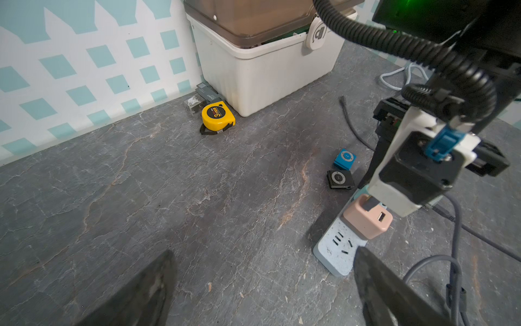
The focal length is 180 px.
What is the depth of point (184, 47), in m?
0.39
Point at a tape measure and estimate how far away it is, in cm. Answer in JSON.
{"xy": [218, 116], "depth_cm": 34.2}
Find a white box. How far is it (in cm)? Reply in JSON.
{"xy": [256, 75], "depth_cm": 30.8}
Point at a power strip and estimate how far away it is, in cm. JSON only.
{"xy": [339, 242], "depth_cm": 23.3}
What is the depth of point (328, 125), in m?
0.39
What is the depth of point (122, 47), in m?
0.33
